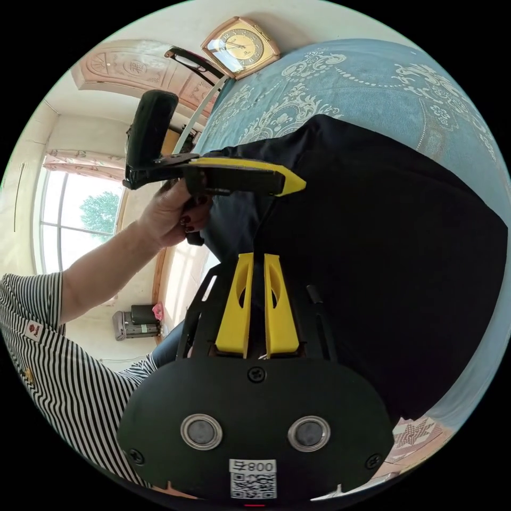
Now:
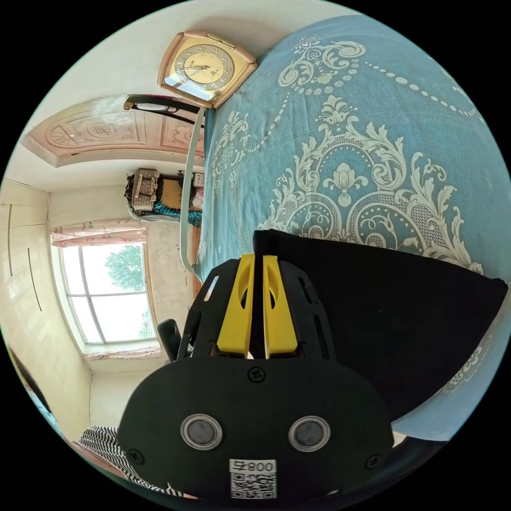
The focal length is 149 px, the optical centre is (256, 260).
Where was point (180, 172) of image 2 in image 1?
[184, 125]
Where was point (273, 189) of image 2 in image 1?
[245, 129]
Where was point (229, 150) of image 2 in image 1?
[230, 109]
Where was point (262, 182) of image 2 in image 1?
[241, 127]
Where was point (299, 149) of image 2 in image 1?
[268, 108]
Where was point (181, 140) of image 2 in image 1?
[197, 97]
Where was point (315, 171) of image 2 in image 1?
[270, 118]
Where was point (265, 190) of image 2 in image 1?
[240, 130]
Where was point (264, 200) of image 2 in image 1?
[237, 135]
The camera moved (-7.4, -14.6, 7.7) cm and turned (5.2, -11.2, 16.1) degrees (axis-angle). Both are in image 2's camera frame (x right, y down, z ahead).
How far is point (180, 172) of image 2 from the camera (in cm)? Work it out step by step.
Same point in image 1: (184, 125)
Lens distortion: too large to triangulate
Depth ≈ 120.9 cm
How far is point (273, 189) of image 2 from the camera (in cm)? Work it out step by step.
Same point in image 1: (245, 129)
Lens distortion: too large to triangulate
Depth ≈ 20.6 cm
